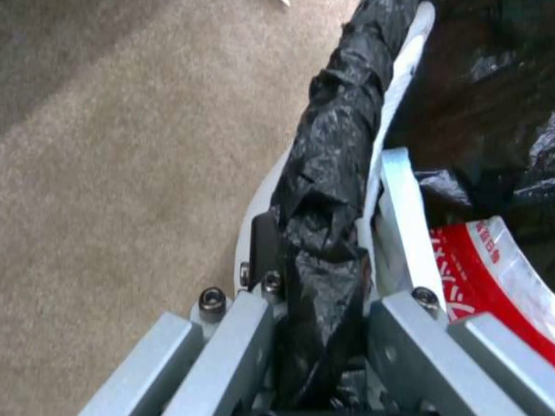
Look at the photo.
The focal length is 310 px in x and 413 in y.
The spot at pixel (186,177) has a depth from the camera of 39.9 centimeters.
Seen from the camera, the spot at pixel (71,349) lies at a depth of 30.6 centimeters.
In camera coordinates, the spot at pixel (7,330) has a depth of 29.3 centimeters.
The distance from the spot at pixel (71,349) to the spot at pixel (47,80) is 25.2 centimeters.
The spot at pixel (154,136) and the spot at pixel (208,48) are 14.5 centimeters apart.
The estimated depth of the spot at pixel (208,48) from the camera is 46.9 centimeters.
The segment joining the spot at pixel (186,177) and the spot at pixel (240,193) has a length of 7.3 centimeters.
